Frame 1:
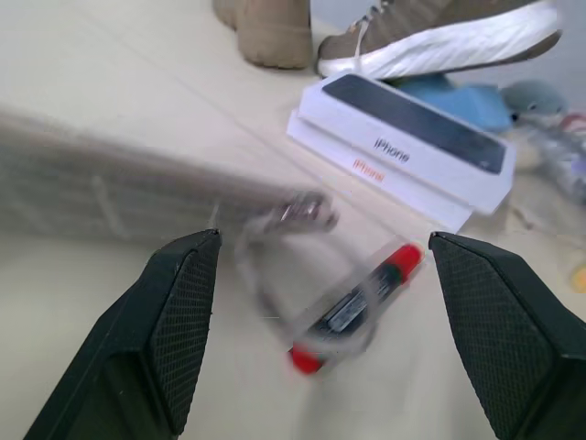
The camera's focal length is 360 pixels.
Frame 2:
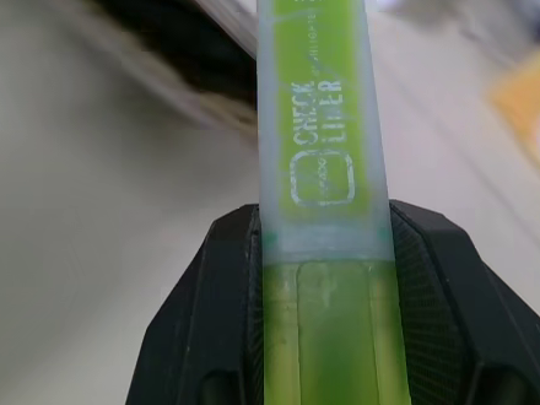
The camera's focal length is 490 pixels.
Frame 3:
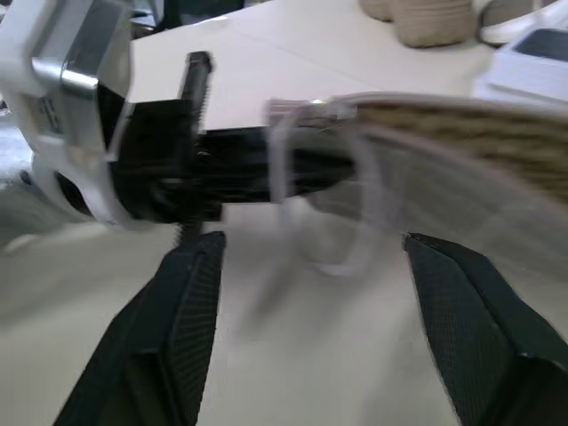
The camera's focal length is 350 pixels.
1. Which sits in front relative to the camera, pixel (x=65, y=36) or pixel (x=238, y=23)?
pixel (x=65, y=36)
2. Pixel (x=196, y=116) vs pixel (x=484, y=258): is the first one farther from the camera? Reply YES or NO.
YES.
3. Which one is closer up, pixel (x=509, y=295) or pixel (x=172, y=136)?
pixel (x=509, y=295)
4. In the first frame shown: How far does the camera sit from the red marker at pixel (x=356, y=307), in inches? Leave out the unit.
7.8
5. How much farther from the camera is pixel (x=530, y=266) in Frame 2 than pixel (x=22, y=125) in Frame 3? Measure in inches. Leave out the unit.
6.4
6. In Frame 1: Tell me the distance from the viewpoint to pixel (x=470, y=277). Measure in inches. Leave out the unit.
3.2
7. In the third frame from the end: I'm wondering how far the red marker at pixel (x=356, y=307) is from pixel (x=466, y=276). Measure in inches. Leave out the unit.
4.8
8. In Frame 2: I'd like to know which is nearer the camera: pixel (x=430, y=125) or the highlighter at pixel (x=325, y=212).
highlighter at pixel (x=325, y=212)
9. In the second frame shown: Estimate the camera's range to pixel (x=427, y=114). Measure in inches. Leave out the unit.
11.8
